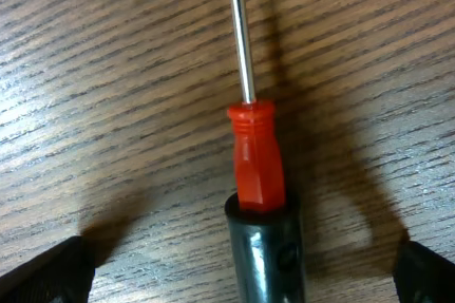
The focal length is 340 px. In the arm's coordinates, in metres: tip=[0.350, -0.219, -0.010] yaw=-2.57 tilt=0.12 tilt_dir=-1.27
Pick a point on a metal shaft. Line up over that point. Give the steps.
Metal shaft: pixel (240, 18)
Spot straight below the gripper: (242, 255)
Offset right in the picture ≈ 0.000 m
Offset up in the picture ≈ 0.062 m
Picture right, in the arm's axes = (cos(yaw), sin(yaw)) = (cos(-2.57), sin(-2.57)) = (-0.841, -0.541)
Picture up, in the arm's axes = (-sin(yaw), cos(yaw)) = (0.541, -0.841)
Move = offset right × picture right + offset up × picture up = 0.000 × (-0.841, -0.541) + 0.062 × (0.541, -0.841) = (0.034, -0.052) m
Target = tip + move = (0.350, -0.219) + (0.034, -0.052) = (0.384, -0.271) m
Distance to move = √(0.034² + (-0.052)²) = 0.062 m
Already lined up (within 0.02 m)? 0.062 ≥ 0.02, so no
